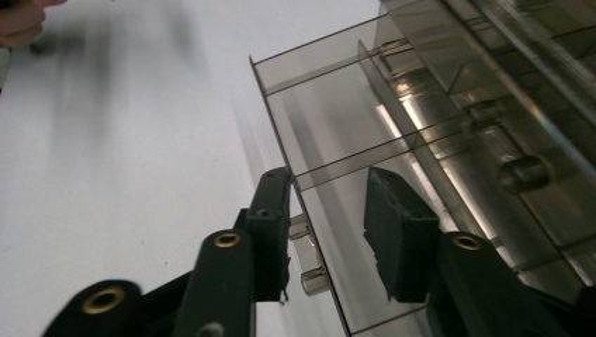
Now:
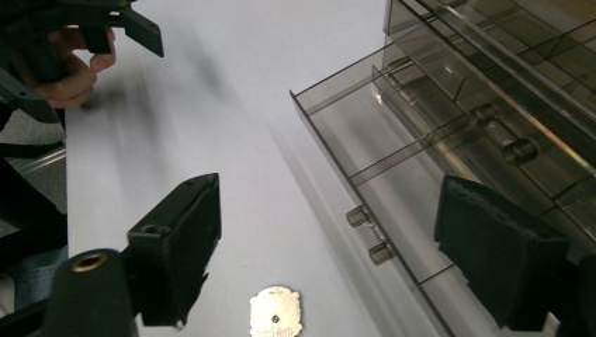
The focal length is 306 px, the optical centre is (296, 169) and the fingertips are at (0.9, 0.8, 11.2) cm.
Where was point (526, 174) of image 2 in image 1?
[527, 207]
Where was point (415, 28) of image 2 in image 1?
[419, 0]
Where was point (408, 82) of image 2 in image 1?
[403, 72]
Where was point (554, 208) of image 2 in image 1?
[558, 259]
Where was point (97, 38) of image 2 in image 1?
out of view
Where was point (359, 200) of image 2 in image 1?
[301, 207]
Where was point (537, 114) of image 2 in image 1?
[563, 124]
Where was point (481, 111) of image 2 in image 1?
[479, 109]
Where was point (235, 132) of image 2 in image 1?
[194, 103]
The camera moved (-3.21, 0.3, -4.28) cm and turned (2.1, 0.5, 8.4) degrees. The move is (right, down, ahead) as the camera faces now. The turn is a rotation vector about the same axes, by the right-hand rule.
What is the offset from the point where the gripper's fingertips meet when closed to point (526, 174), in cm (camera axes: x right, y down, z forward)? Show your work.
Same point in image 1: (527, 207)
Lens distortion: small
With the camera's turn undone = (527, 207) rotated by (-2.1, -0.5, -8.4) degrees = (527, 184)
Disparity in y = 184 - 174 = 10 px
Pixels from centre = 184 - 169 = 15 px
Depth = (focal length * move down - pixels from centre * move ahead) / disparity = (306 * 0.3 - 15 * (-4.28)) / 10 = (91.8 - (-64.2)) / 10 = 156 / 10 = 15.6 cm
Right of the camera = (x - centre x) * depth / focal length = (526 - 296) * 15.6 / 306 = 11.7 cm
Down from the camera = (y - centre y) * depth / focal length = (174 - 169) * 15.6 / 306 = 0.3 cm
From the fingertips = (right, down, depth) - fingertips = (11.7, 0.3, 15.6) - (0.9, 0.8, 11.2) = (10.8, -0.5, 4.4) cm
Between the fingers? no
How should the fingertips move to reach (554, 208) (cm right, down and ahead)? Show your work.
Same point in image 1: (558, 259)
Lens distortion: small
With the camera's turn undone = (558, 259) rotated by (-2.1, -0.5, -8.4) degrees = (567, 231)
Disparity in y = 231 - 208 = 23 px
Pixels from centre = 231 - 169 = 62 px
Depth = (focal length * move down - pixels from centre * move ahead) / disparity = (306 * 0.3 - 62 * (-4.28)) / 23 = (91.8 - (-265.36)) / 23 = 357.16 / 23 = 15.5 cm
Right of the camera = (x - centre x) * depth / focal length = (554 - 296) * 15.5 / 306 = 13.1 cm
Down from the camera = (y - centre y) * depth / focal length = (208 - 169) * 15.5 / 306 = 2.0 cm
From the fingertips = (right, down, depth) - fingertips = (13.1, 2.0, 15.5) - (0.9, 0.8, 11.2) = (12.2, 1.2, 4.3) cm
Between the fingers? no
